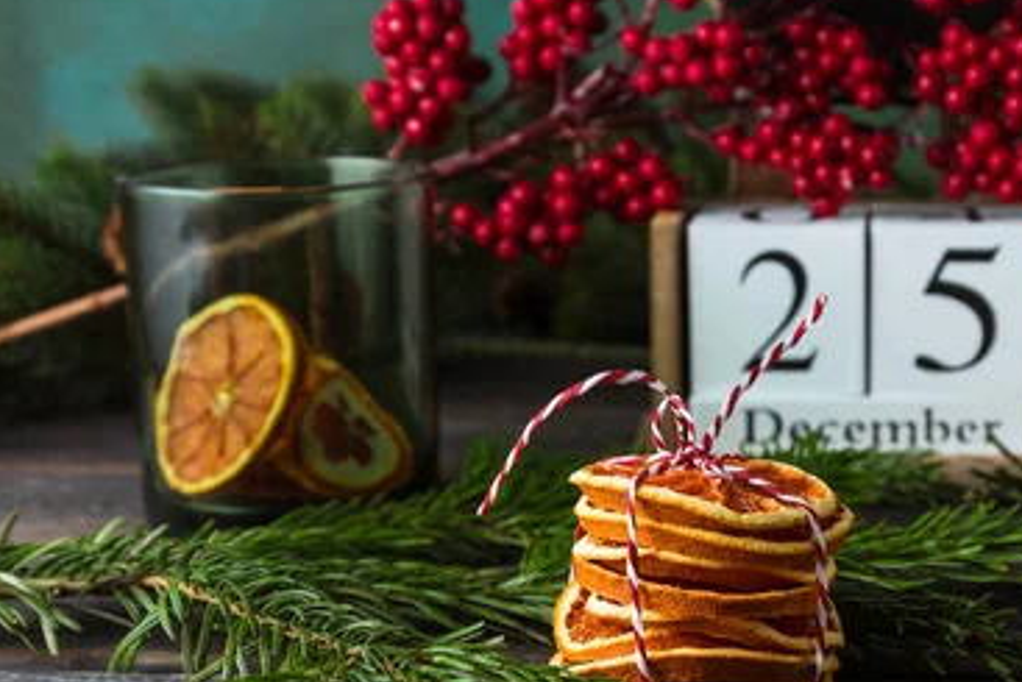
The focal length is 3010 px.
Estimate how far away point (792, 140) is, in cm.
86.5
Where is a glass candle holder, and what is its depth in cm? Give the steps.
Pixel: (279, 335)
Endpoints: (265, 519), (291, 165)
Apparent size = √((291 − 265)² + (519 − 165)²) = 355 px
Actual size ≈ 9.1 cm
Distance = focal length × actual size ÷ apparent size = 3010 × 9.1 ÷ 355 = 77.2 cm
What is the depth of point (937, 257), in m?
0.857
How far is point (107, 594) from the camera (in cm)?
72.4
